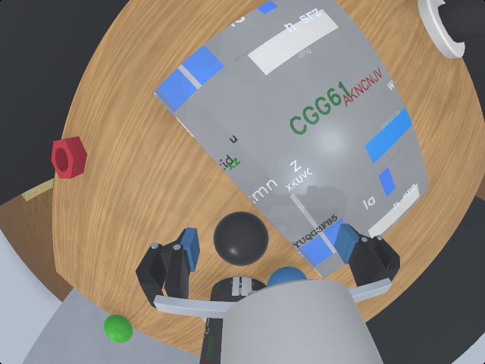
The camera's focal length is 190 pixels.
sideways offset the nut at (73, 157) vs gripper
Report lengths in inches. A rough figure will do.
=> Looks like 7 in left.
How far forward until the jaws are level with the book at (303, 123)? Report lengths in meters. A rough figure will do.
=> 0.02 m forward.
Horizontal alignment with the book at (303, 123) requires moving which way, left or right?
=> Easy: right.
